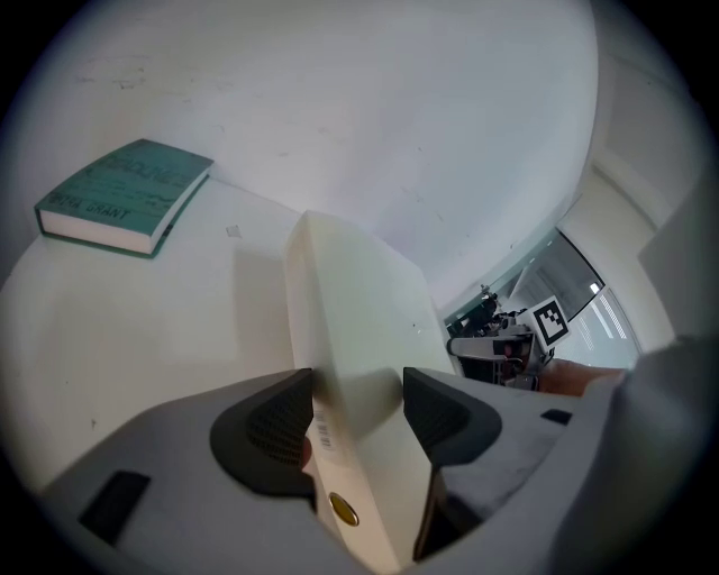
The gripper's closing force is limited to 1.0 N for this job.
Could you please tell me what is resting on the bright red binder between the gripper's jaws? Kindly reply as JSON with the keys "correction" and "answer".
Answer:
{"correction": "The binder between the jaws is white, not bright red.", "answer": "Nothing is visibly resting on it."}
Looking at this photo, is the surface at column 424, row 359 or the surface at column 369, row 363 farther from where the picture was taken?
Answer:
the surface at column 424, row 359
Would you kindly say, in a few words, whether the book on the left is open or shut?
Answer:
Shut, lying flat
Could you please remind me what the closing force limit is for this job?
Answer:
The closing force limit for this job is 1.0 N.
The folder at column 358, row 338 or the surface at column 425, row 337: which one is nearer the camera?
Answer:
the folder at column 358, row 338
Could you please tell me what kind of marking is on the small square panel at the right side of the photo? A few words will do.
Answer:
Black-and-white square fiducial marker
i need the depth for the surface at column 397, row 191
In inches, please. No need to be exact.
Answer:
17 inches
